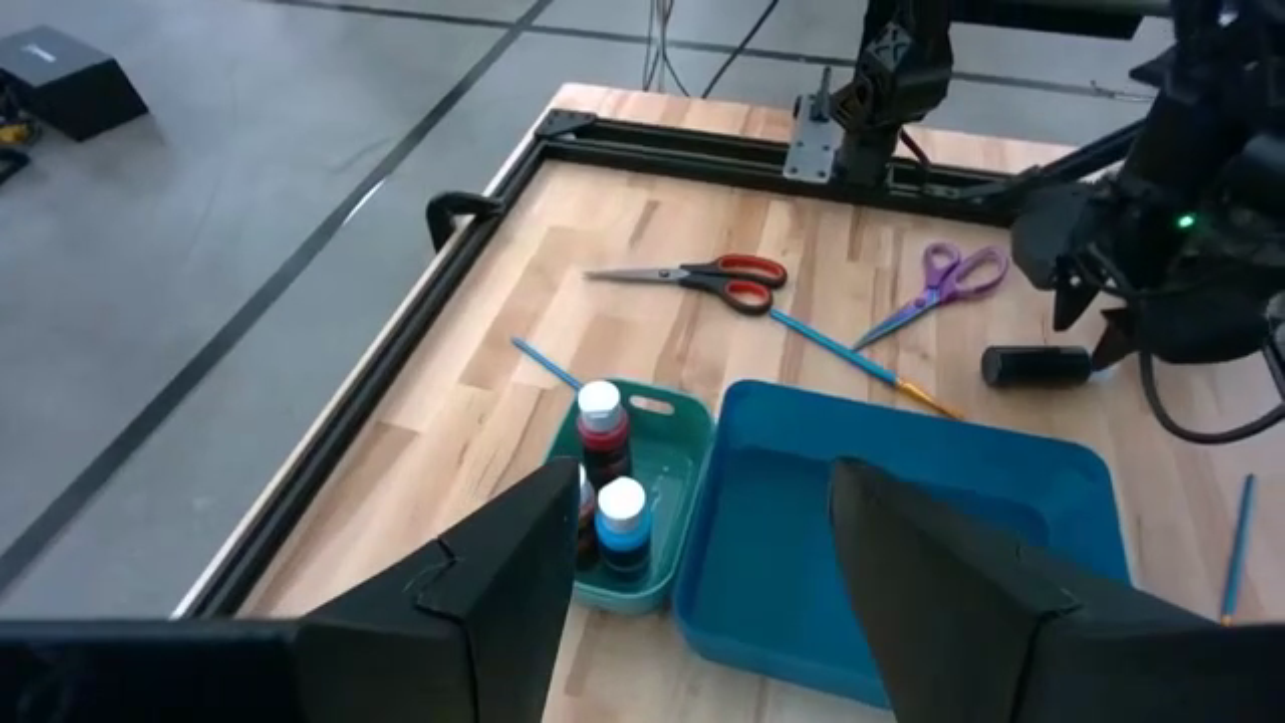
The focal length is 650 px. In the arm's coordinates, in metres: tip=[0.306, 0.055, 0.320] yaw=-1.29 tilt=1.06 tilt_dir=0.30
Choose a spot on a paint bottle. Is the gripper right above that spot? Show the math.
Paint bottle: at (623, 521)
Going straight down, the gripper lands: below the picture
Gap right in the picture ~ -0.031 m
Gap up in the picture ~ 0.116 m
Picture right, in the arm's axes = (cos(yaw), sin(yaw)) = (cos(-1.29), sin(-1.29)) = (0.277, -0.961)
Picture up, in the arm's axes = (-sin(yaw), cos(yaw)) = (0.961, 0.277)
Move = gap right * picture right + gap up * picture up = -0.031 * (0.277, -0.961) + 0.116 * (0.961, 0.277) = (0.103, 0.062) m
Goal = tip + move = (0.306, 0.055) + (0.103, 0.062) = (0.409, 0.117) m
Distance to move = sqrt(0.103**2 + 0.062**2) = 0.120 m
Lined up (within 0.02 m)? 0.120 >= 0.02, so no
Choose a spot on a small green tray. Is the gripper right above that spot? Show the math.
Small green tray: at (671, 422)
Going straight down, the gripper lands: below the picture
Gap right in the picture ~ -0.002 m
Gap up in the picture ~ 0.232 m
Picture right, in the arm's axes = (cos(yaw), sin(yaw)) = (cos(-1.29), sin(-1.29)) = (0.277, -0.961)
Picture up, in the arm's axes = (-sin(yaw), cos(yaw)) = (0.961, 0.277)
Move = gap right * picture right + gap up * picture up = -0.002 * (0.277, -0.961) + 0.232 * (0.961, 0.277) = (0.222, 0.066) m
Goal = tip + move = (0.306, 0.055) + (0.222, 0.066) = (0.528, 0.121) m
Distance to move = sqrt(0.222**2 + 0.066**2) = 0.232 m
Lined up (within 0.02 m)? 0.232 >= 0.02, so no
